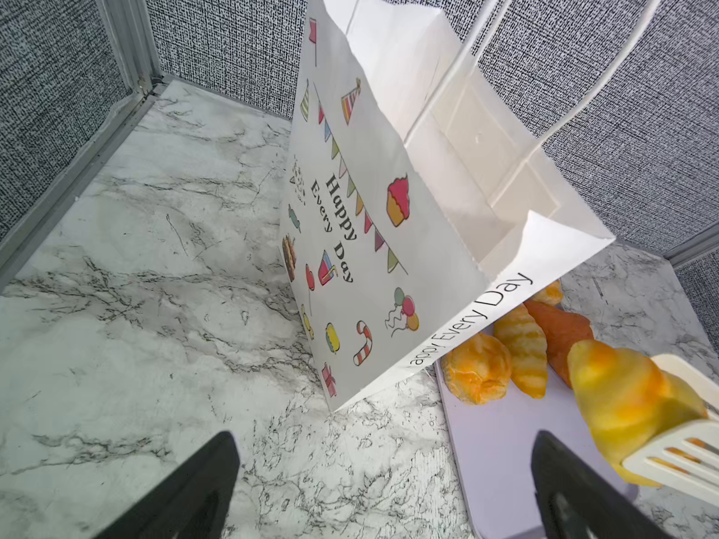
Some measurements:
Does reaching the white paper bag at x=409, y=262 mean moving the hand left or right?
right
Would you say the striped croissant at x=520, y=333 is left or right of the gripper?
right
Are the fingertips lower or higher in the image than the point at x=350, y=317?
lower
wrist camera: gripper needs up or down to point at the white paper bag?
up
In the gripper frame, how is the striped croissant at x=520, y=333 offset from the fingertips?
right by 195 mm, down by 166 mm and forward by 276 mm
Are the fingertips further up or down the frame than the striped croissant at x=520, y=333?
down
